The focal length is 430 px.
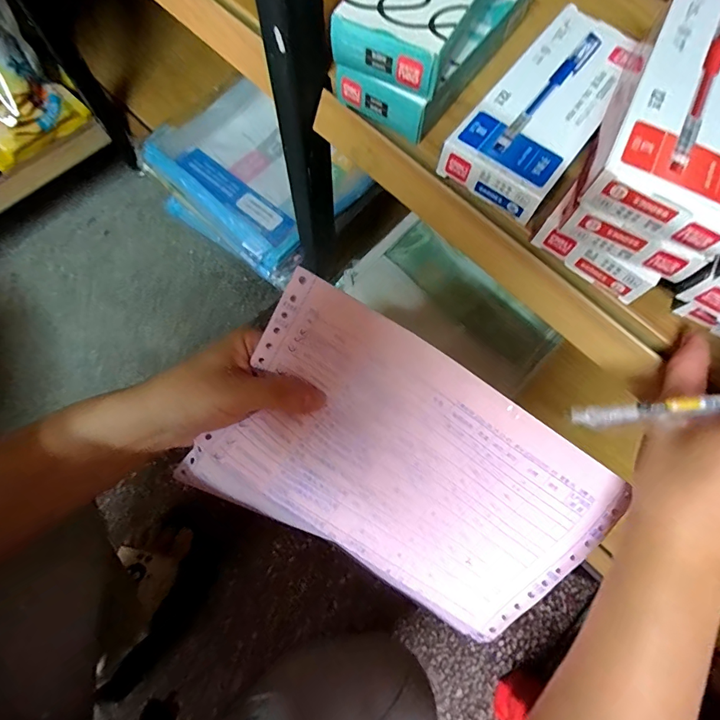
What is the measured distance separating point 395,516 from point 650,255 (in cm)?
20.8

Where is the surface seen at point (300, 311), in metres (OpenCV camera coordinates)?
(-0.034, -0.027, 0.242)

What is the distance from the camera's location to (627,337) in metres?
0.268

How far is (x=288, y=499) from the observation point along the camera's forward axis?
0.270 m

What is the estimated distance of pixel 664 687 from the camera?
0.199 meters

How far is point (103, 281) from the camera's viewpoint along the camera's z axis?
32.11 inches

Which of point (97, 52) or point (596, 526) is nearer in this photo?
point (596, 526)

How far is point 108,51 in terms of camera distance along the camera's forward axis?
76.3cm

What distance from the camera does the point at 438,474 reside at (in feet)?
0.872

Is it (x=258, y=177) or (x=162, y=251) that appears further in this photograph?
(x=162, y=251)

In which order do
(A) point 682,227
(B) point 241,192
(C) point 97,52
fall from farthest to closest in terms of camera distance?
(C) point 97,52
(B) point 241,192
(A) point 682,227

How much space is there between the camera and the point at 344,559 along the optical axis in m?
0.657

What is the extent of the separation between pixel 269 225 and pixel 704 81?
17.37 inches

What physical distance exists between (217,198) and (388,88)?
384 mm

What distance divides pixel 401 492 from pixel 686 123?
24.5 centimetres

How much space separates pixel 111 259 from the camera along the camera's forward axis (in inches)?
32.30

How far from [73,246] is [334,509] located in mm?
798

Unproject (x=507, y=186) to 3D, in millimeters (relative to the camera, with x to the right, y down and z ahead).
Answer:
(88, -104, 256)

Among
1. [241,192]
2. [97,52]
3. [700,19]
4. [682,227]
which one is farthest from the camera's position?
[97,52]

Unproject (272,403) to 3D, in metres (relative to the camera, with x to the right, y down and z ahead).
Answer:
(-0.054, 0.027, 0.265)

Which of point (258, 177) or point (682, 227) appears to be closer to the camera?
point (682, 227)

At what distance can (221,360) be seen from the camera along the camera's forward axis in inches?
10.18

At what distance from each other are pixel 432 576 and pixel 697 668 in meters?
0.137
